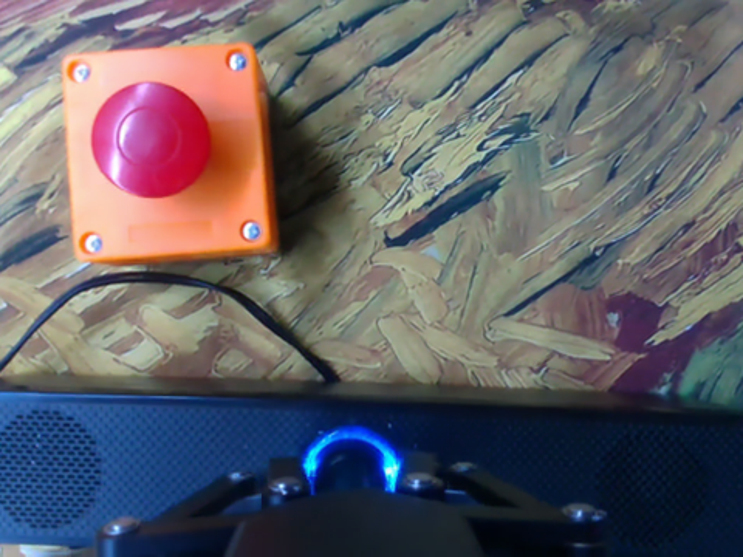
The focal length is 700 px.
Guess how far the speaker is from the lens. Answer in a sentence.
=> Seen from the camera, the speaker lies at a depth of 10.4 inches.
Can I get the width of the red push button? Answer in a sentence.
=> To grasp the red push button, the gripper must open about 1.5 inches.
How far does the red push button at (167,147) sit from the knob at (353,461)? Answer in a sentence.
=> The knob and the red push button sit about 5.2 inches from each other.
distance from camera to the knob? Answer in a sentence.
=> The knob has a depth from the camera of 10.3 inches.
